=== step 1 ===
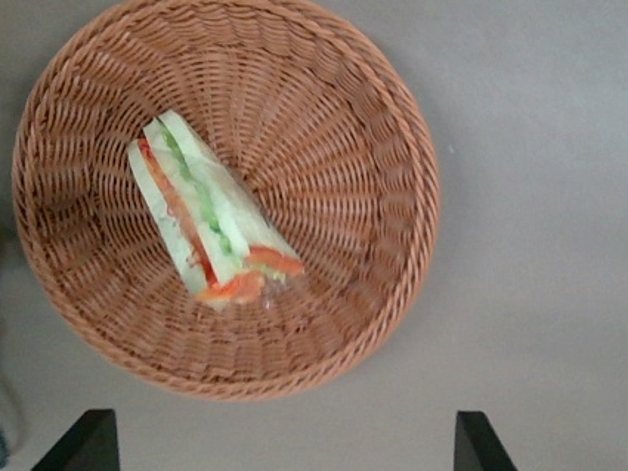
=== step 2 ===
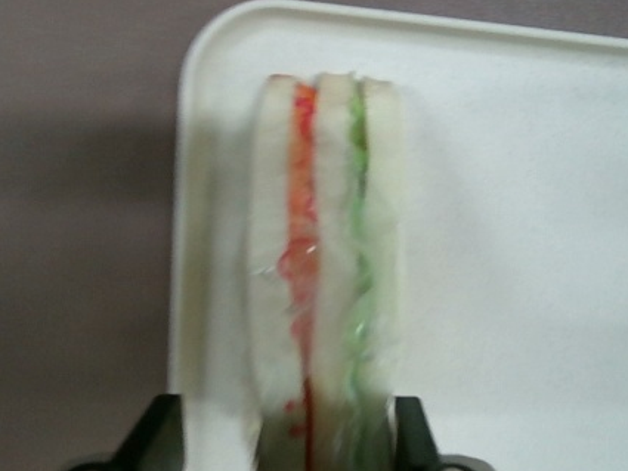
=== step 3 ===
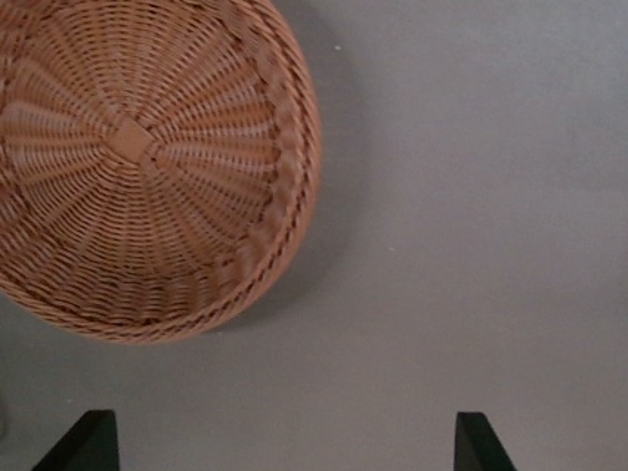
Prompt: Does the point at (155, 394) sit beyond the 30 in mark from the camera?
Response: no

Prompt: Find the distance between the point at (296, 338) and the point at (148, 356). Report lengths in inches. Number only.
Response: 5.1

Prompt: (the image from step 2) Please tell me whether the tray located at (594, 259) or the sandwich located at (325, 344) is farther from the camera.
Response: tray

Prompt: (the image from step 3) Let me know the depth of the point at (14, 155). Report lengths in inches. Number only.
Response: 17.9

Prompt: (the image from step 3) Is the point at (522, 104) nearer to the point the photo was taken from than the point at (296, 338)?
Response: yes

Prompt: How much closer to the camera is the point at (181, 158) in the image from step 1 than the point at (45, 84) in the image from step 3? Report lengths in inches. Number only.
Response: 2.3

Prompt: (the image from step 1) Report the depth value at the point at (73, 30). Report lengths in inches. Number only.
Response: 16.5

